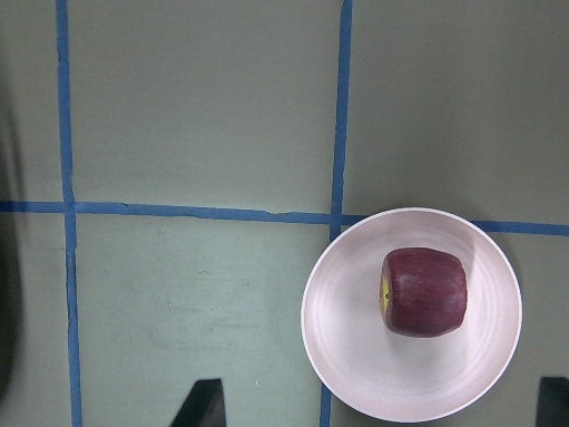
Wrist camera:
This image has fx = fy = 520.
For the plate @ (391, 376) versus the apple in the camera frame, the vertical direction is down.
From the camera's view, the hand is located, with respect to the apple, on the left.
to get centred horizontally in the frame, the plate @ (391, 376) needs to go left.
